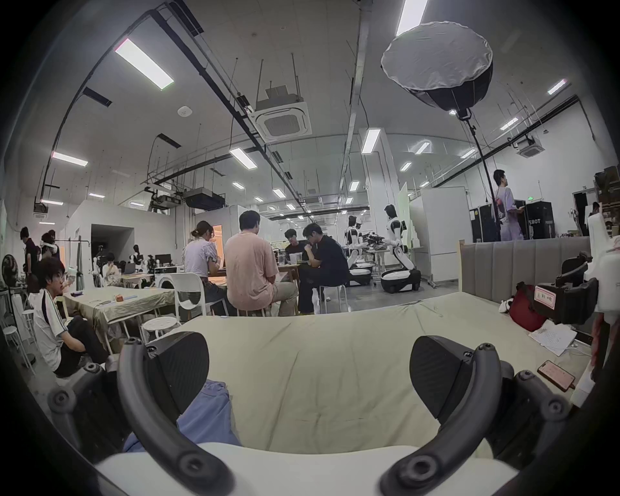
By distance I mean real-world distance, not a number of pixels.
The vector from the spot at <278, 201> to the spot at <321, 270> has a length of 7.08 meters.
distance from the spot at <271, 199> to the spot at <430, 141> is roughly 7.56 meters
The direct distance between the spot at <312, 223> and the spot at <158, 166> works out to 7.80 meters.
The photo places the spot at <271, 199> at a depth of 8.35 meters.
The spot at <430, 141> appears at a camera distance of 5.66 meters.
